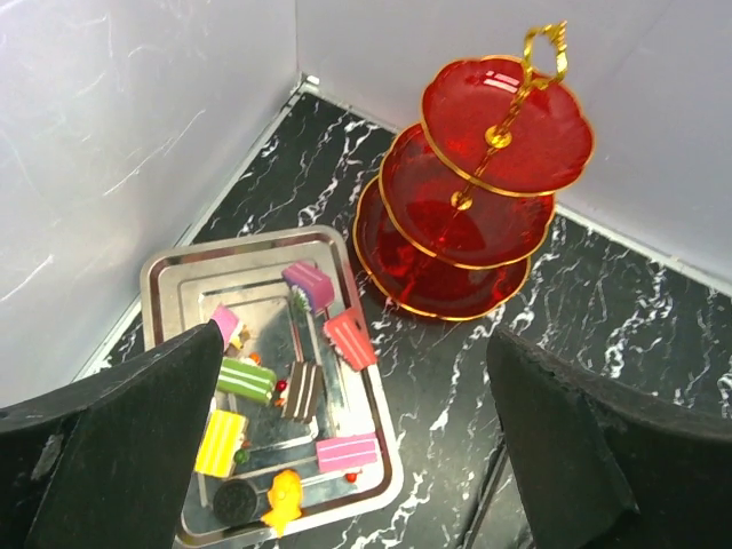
### Does the black cookie span less than 2 cm in width?
no

### Compared with the black cookie, is the silver tray at (235,273) down or up in the picture?
up

### Which side of the image should the silver tray at (235,273) move toward to become horizontally centred?
right

### If we moved the black cookie instead of the camera, which way sideways would it need to go to be horizontally centred in the photo?
right

